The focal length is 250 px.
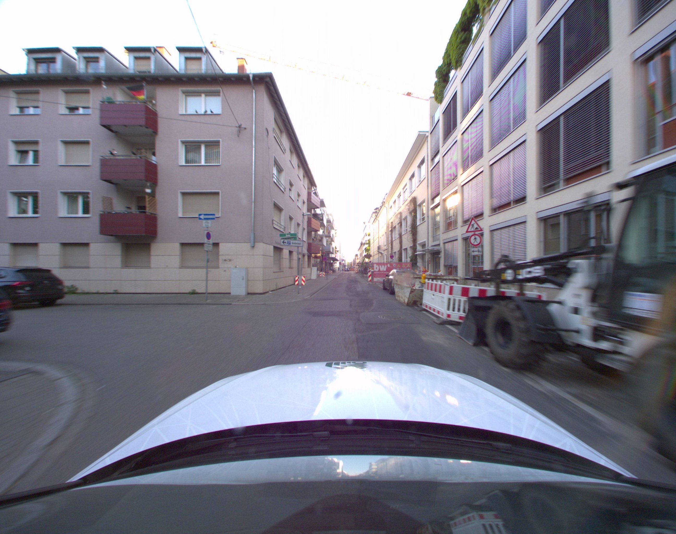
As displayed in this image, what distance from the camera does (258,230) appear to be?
13584 mm

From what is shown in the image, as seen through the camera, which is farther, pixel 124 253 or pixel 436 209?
pixel 436 209

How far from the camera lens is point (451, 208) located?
17.9 metres

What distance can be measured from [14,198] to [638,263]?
24268 mm

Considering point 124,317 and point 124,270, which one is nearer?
point 124,317

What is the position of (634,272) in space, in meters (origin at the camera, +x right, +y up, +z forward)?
(2.96, -0.07, 2.57)

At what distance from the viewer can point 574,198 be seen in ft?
9.76

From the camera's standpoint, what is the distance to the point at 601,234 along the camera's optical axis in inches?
107

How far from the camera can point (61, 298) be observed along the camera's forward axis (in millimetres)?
10670

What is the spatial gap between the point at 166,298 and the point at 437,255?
18304 mm

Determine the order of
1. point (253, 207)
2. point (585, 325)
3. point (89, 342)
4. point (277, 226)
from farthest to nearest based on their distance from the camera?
point (277, 226)
point (253, 207)
point (89, 342)
point (585, 325)

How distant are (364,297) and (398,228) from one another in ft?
86.3

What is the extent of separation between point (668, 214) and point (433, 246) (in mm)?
19787

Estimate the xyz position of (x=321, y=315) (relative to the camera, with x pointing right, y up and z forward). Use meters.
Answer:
(-0.65, -1.54, 7.83)

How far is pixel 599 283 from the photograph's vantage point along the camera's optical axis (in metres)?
2.89

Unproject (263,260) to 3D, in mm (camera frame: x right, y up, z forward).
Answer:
(-4262, 277, 13627)

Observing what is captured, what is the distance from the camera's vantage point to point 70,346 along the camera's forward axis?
16.9 ft

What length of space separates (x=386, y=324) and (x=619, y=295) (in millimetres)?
4380

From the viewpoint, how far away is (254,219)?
44.6 feet

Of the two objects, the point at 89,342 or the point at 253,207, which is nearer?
the point at 89,342

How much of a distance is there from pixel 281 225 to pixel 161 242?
23.1 ft

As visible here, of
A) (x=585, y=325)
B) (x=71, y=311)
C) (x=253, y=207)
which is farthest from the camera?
(x=253, y=207)

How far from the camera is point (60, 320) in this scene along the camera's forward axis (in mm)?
7471
